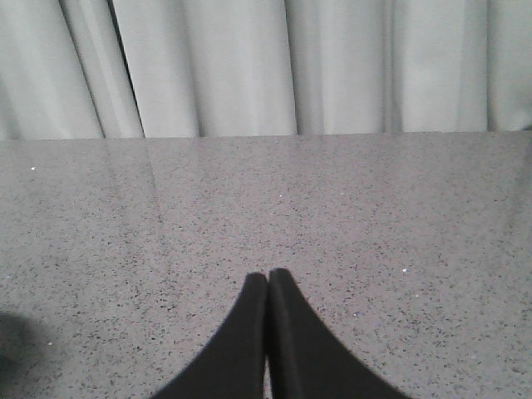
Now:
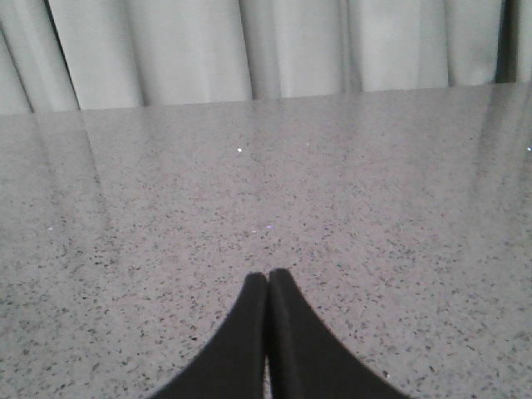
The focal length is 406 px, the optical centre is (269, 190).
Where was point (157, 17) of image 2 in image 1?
[215, 60]
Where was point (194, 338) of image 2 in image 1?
hidden
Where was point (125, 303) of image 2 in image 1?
[184, 347]
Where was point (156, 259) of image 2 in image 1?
[208, 308]
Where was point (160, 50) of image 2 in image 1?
[217, 87]
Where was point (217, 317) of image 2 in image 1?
hidden
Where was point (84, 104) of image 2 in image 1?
[148, 132]
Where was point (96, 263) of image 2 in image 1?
[161, 306]
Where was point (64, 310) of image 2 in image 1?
[139, 348]
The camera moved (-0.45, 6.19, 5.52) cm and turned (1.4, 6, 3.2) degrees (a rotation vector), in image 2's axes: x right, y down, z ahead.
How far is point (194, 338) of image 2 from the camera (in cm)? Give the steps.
Match in image 1: hidden, so can't triangulate
Depth ~ 20.6 cm
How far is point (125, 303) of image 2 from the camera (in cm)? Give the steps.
Match in image 1: (184, 347)
Lens distortion: small
Without the rotation = (184, 347) rotated by (-1.4, -6, -3.2) degrees = (147, 369)
Parallax in y = 369 - 303 = 66 px
Pixels from centre = 369 - 190 = 179 px
Depth = (focal length * move down - pixels from centre * move ahead) / parallax = (406 * 6.19 - 179 * 5.52) / 66 = (2513.14 - 988.08) / 66 = 1525.06 / 66 = 23.1 cm
